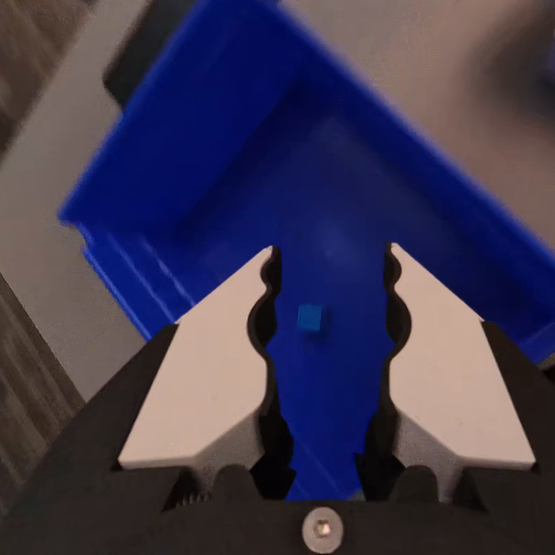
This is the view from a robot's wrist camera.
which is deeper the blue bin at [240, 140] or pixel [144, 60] pixel [144, 60]
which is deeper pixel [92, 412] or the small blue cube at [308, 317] the small blue cube at [308, 317]
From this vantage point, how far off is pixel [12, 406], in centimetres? 184.4 centimetres
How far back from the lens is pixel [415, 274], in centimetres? 10.7 centimetres
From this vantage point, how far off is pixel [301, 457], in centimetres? 25.8 centimetres
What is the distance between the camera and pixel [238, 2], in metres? 0.234 metres
